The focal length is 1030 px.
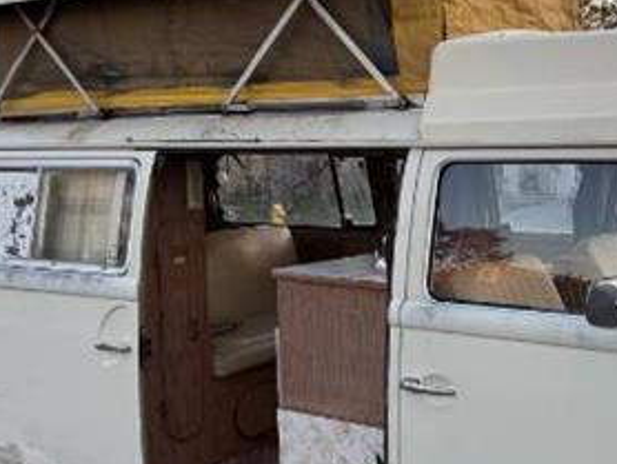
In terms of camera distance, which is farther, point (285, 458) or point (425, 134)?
point (285, 458)

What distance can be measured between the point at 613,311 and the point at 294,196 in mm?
3202

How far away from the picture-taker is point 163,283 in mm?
4576

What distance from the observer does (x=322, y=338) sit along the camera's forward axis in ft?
12.6

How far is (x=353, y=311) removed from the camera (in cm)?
373

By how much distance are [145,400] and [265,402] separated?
0.95m

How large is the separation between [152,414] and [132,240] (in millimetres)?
765

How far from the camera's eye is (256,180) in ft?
18.5

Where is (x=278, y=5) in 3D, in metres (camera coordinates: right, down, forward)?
(-0.11, -0.87, 4.06)

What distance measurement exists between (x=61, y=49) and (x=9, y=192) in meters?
0.69

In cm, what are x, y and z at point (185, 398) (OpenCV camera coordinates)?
(-55, 75, 472)

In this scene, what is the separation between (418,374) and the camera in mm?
3314

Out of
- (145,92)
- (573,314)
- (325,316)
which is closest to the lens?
(573,314)

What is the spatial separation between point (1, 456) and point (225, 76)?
7.03 ft

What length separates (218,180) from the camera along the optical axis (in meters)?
5.45

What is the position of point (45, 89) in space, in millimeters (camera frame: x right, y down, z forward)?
(-1217, -662, 5077)

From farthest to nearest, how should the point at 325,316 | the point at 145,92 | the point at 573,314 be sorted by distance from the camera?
the point at 145,92
the point at 325,316
the point at 573,314

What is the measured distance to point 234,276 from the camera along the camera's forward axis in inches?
211

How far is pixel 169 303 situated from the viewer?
462cm

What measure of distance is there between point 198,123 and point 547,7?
5.00 feet

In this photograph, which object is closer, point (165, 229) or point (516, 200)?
point (516, 200)

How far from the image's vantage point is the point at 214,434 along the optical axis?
486 centimetres
